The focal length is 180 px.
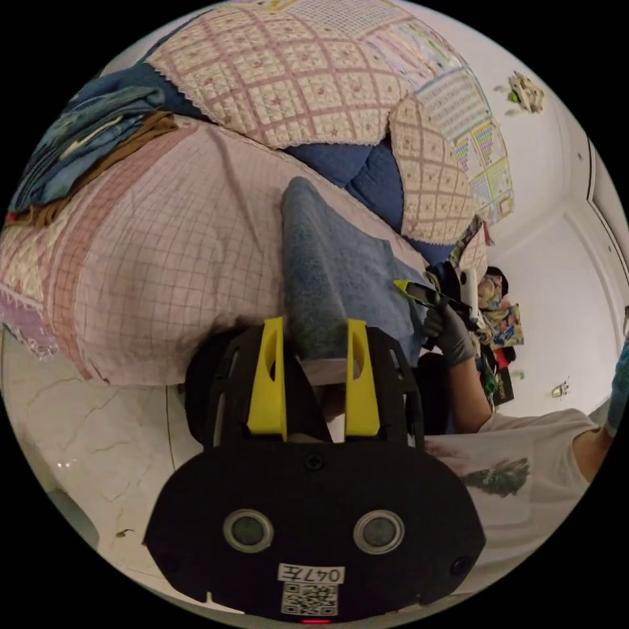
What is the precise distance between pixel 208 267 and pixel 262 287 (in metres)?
0.112

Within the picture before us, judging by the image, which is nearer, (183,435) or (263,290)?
(263,290)

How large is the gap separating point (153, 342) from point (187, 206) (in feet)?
0.961

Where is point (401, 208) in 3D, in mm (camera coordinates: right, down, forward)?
(637, -832, 1144)

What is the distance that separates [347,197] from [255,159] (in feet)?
2.121

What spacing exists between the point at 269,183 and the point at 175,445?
1.307 metres

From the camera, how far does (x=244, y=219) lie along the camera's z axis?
378mm

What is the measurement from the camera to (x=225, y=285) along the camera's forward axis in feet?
1.008

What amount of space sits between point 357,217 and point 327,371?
0.818 metres

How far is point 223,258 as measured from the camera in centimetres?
31.8

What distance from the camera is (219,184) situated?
0.373 m

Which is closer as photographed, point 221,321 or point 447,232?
point 221,321

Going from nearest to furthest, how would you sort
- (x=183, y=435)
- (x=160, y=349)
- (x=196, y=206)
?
(x=160, y=349)
(x=196, y=206)
(x=183, y=435)

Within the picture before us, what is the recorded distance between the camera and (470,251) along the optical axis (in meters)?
1.825

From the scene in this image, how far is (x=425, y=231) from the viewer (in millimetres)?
1339

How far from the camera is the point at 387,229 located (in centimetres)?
119.4

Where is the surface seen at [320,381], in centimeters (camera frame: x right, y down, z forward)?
(1.4, 22.7, 66.5)

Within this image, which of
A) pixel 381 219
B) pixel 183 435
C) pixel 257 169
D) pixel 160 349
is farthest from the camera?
pixel 381 219

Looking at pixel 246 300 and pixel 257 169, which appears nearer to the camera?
pixel 246 300

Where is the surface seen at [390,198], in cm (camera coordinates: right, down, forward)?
(53.0, -86.5, 108.8)

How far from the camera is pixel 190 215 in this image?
29.8 centimetres

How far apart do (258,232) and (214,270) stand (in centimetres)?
14.9

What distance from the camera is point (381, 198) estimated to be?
1.093 m
